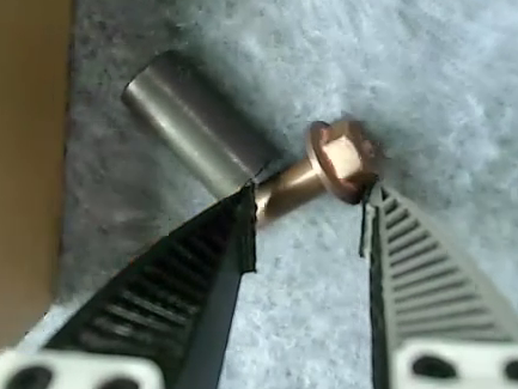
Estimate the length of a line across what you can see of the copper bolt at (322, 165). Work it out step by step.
True size ≈ 2.7 cm
Edges: (269, 178), (377, 153)
Size in pixels = √((377 − 269)² + (178 − 153)²) = 111 px
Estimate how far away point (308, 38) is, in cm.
12.3
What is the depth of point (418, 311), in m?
0.092
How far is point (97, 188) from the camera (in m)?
0.151
